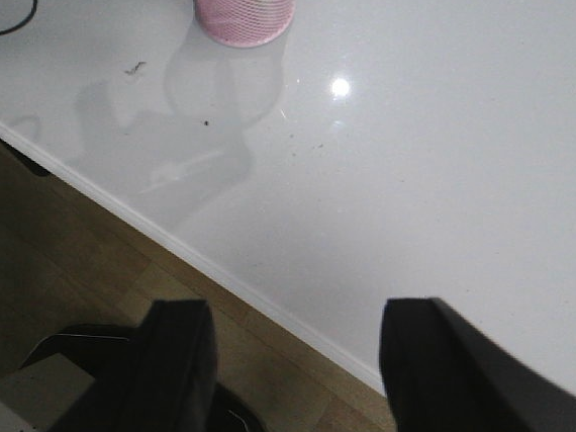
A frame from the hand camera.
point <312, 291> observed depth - 334 mm
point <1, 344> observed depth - 1115 mm
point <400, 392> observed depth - 99 mm
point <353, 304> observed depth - 332 mm
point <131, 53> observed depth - 393 mm
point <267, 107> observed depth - 377 mm
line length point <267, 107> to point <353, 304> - 159 mm
